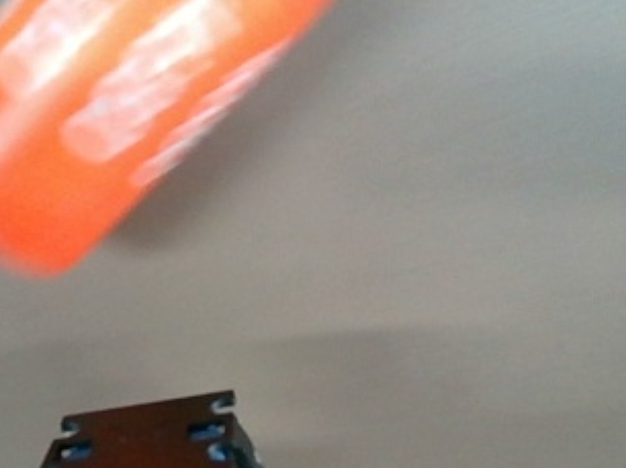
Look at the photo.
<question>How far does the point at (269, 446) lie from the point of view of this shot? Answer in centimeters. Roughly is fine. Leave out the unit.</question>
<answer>21</answer>
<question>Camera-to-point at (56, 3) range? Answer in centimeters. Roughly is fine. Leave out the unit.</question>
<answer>14</answer>
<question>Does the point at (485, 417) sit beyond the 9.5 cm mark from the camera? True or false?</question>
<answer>true</answer>
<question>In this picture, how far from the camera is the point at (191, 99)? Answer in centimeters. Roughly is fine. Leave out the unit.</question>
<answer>15</answer>
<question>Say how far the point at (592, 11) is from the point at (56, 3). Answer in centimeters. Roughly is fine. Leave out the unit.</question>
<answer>12</answer>
